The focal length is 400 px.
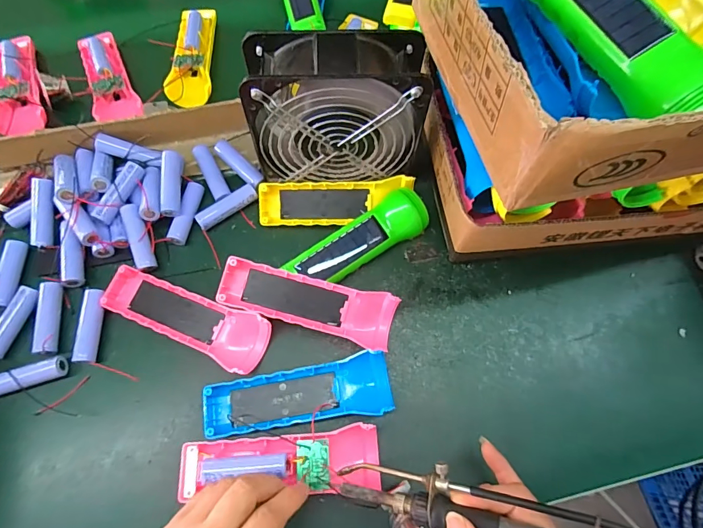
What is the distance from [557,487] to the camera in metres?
0.331

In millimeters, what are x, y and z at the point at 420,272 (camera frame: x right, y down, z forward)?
(68, 8, 401)

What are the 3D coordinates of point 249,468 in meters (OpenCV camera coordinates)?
(-0.077, 0.154, 0.303)

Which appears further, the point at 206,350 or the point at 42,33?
the point at 42,33

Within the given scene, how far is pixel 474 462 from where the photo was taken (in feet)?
1.100

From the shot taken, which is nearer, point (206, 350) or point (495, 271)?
point (206, 350)

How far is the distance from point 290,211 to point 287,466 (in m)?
0.237

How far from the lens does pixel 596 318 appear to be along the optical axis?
1.267ft

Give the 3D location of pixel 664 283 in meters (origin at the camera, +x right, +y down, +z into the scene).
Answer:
(0.312, 0.019, 0.401)

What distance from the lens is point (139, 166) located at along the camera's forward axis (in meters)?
0.404

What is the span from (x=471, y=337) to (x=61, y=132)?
45.2cm

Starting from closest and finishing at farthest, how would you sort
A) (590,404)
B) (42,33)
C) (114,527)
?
(114,527) → (590,404) → (42,33)

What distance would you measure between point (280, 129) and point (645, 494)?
118.2 cm

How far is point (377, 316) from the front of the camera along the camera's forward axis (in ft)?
1.228

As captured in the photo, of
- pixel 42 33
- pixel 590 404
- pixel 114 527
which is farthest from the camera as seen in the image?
pixel 42 33

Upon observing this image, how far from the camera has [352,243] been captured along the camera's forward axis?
1.267ft

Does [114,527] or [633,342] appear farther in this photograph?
[633,342]

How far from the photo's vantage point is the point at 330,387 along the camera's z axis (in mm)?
349

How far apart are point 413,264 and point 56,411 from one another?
347 millimetres

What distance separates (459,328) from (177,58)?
44.2 centimetres

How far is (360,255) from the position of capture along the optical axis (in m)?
0.389

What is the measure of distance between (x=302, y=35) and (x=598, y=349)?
1.234ft

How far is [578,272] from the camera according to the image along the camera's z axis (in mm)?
404
